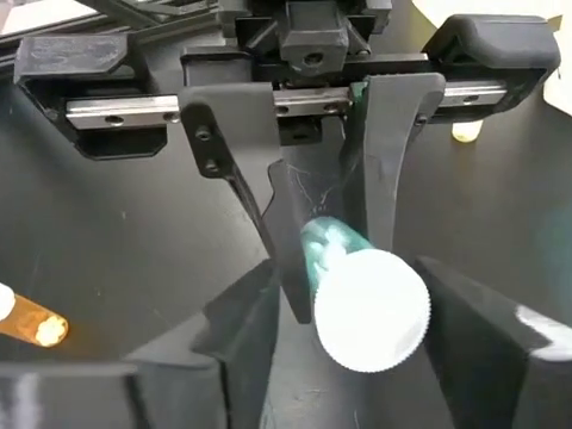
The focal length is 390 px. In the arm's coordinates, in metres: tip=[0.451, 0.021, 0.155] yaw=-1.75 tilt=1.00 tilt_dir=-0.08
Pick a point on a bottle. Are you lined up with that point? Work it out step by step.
Bottle: pixel (371, 298)
Where the gripper would land if lowered straight down: (372, 392)
Error right in the picture ≈ 0.004 m
Error up in the picture ≈ -0.019 m, after correcting for the viewing angle (in raw pixels, the point is above the landing spot)
Picture right, in the arm's axes = (cos(yaw), sin(yaw)) = (cos(-1.75), sin(-1.75)) = (-0.178, -0.984)
Picture up, in the arm's axes = (-sin(yaw), cos(yaw)) = (0.984, -0.178)
Move = error right × picture right + error up × picture up = 0.004 × (-0.178, -0.984) + (-0.019) × (0.984, -0.178) = (-0.019, -0.001) m
Target = tip + move = (0.451, 0.021) + (-0.019, -0.001) = (0.432, 0.020) m
Distance to move = √((-0.019)² + (-0.001)²) = 0.019 m
Lined up (within 0.02 m)? 0.019 < 0.02, so yes
